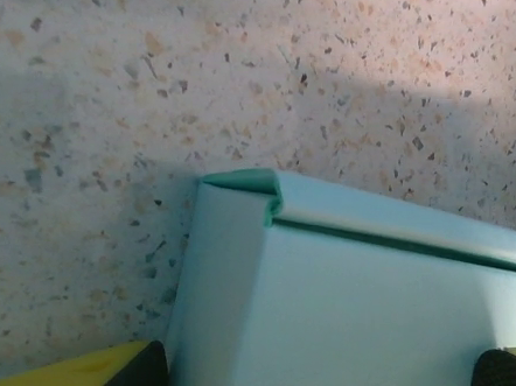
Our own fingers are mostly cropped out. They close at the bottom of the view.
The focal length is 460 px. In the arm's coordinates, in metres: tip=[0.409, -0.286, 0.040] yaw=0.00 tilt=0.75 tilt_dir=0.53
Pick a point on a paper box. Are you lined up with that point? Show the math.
Paper box: pixel (337, 311)
Where the gripper would land if lowered vertically: (329, 367)
Error right in the picture ≈ -0.010 m
Error up in the picture ≈ 0.019 m
Picture right, in the arm's axes = (cos(yaw), sin(yaw)) = (cos(0.00), sin(0.00)) = (1.000, 0.000)
Picture up, in the arm's axes = (-sin(yaw), cos(yaw)) = (0.000, 1.000)
Move = error right × picture right + error up × picture up = -0.010 × (1.000, 0.000) + 0.019 × (0.000, 1.000) = (-0.010, 0.019) m
Target = tip + move = (0.409, -0.286) + (-0.010, 0.019) = (0.399, -0.267) m
Distance to move = √((-0.010)² + 0.019²) = 0.021 m
Lined up (within 0.02 m)? 0.021 ≥ 0.02, so no
